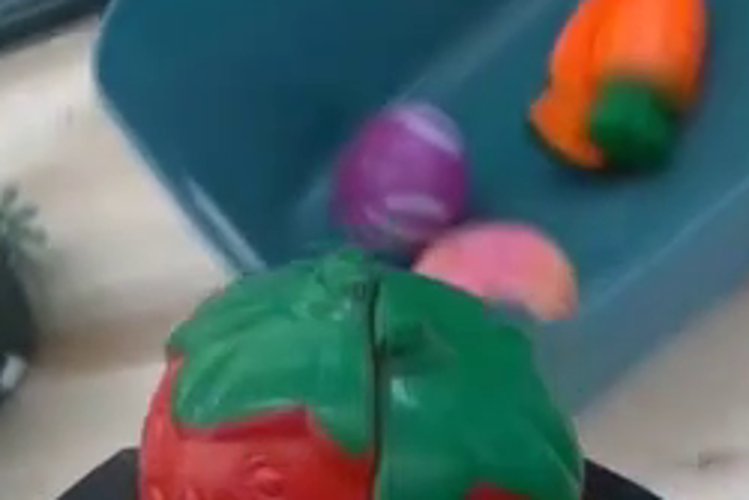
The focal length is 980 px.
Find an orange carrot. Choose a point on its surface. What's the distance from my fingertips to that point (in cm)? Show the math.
Where the fingertips would meet: at (339, 480), depth ≈ 10.9 cm
Orange carrot: at (624, 55), depth ≈ 32.6 cm
Ahead = object depth − fingertip depth = 32.6 − 10.9 = 21.7 cm
Right of the fingertips ≈ 11.7 cm
Down from the fingertips ≈ -10.6 cm
Straight-line distance = √(ahead² + right² + down²) = √(21.7² + 11.7² + (-10.6)²) = 26.8 cm
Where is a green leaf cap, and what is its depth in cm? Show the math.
Location: (462, 393)
Edge pixels: (210, 297), (579, 495)
Size in pixels = √((579 − 210)² + (495 − 297)²) = 419 px
Real size ≈ 3.7 cm
Distance = focal length × real size / size in pixels = 980 × 3.7 / 419 = 8.7 cm
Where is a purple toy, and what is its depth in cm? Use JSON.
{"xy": [399, 166], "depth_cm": 33.0}
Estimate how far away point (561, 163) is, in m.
0.353
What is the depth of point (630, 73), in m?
0.322
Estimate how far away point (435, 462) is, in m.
0.078
